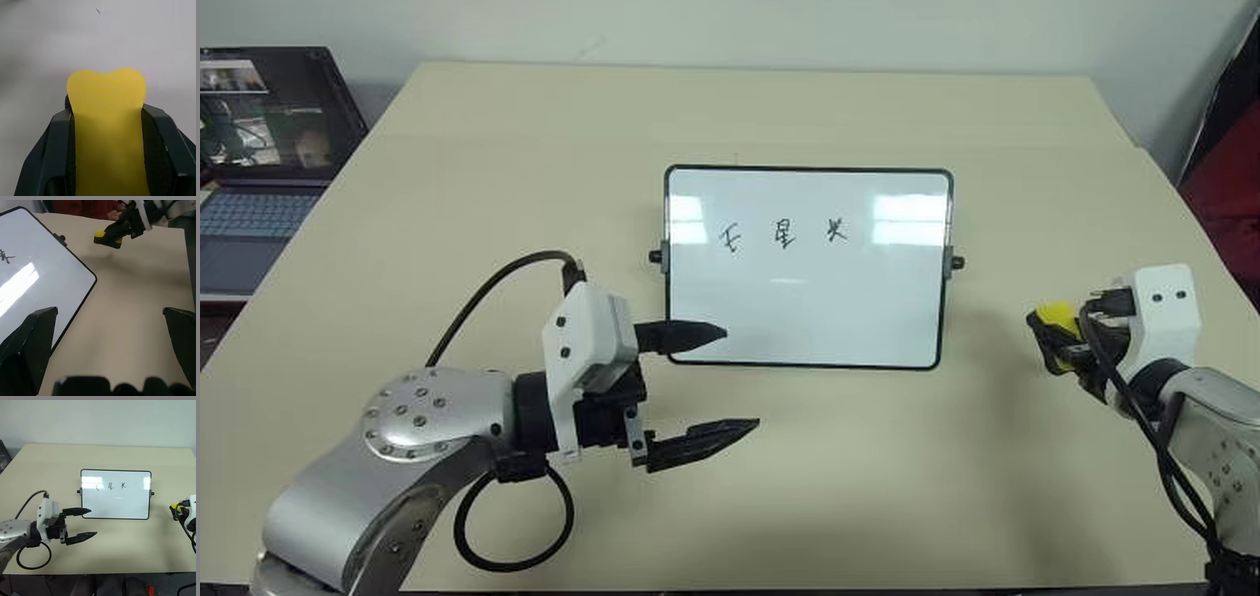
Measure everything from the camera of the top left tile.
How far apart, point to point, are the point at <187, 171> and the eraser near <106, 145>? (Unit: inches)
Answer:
Around 1.3 in
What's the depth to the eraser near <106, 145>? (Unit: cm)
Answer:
Around 8.7 cm
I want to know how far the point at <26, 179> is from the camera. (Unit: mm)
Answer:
Around 61 mm
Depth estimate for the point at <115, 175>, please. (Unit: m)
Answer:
Around 0.084 m
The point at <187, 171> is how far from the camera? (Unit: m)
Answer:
Around 0.063 m
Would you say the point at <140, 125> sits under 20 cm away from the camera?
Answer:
Yes
